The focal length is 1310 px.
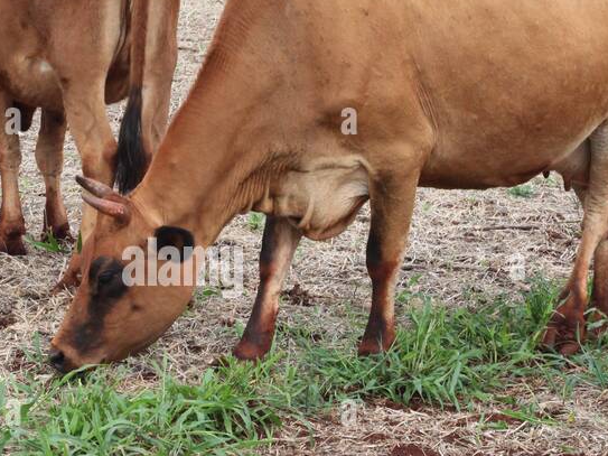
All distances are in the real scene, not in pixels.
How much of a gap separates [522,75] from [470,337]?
1185 millimetres

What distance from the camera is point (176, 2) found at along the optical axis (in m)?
6.82

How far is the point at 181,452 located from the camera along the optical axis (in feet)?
15.6

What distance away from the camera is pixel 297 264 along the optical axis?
733 cm

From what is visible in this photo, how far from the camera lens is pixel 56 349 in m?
5.29

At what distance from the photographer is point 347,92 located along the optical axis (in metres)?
5.30

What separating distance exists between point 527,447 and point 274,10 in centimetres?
200

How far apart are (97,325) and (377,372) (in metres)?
1.19

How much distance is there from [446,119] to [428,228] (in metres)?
2.59

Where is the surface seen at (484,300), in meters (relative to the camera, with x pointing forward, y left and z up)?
(6.77, -0.91, -0.38)

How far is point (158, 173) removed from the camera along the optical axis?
5317mm

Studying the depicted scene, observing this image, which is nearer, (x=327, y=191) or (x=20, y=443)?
(x=20, y=443)

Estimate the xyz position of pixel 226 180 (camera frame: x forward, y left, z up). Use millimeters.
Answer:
(5325, 315, 190)

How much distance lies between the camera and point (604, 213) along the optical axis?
250 inches

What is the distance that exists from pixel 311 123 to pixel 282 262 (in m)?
0.69

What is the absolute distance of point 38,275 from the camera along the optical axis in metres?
6.95

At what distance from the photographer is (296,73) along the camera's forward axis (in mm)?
5327

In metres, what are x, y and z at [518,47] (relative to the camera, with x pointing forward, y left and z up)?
(5.75, -0.91, 0.76)

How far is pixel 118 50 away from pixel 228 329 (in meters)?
1.60
